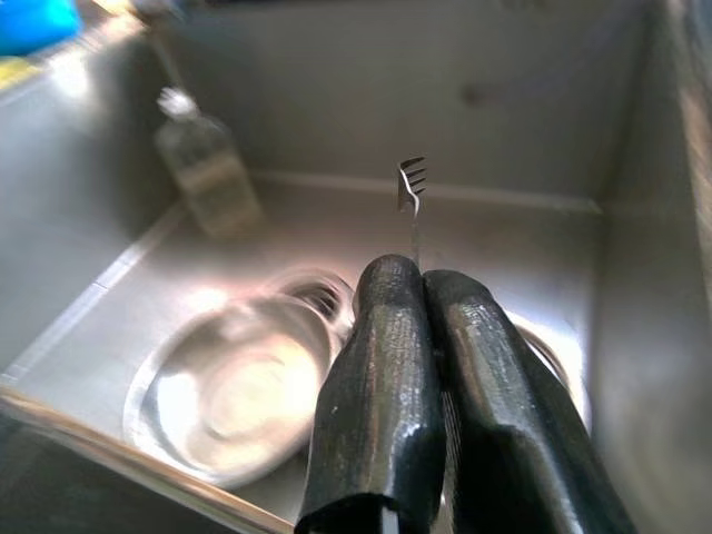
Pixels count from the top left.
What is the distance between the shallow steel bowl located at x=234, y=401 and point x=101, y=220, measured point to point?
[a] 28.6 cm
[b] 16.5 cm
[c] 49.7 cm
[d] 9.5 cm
a
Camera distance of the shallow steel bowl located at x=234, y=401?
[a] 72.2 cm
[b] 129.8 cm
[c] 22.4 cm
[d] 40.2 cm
d
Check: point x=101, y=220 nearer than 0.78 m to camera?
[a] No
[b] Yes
b
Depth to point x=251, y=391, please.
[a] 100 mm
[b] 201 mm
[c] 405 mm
c
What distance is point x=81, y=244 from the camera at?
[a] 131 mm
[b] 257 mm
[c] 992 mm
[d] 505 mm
d
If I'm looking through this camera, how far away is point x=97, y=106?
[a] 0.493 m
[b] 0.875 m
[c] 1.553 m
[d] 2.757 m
a
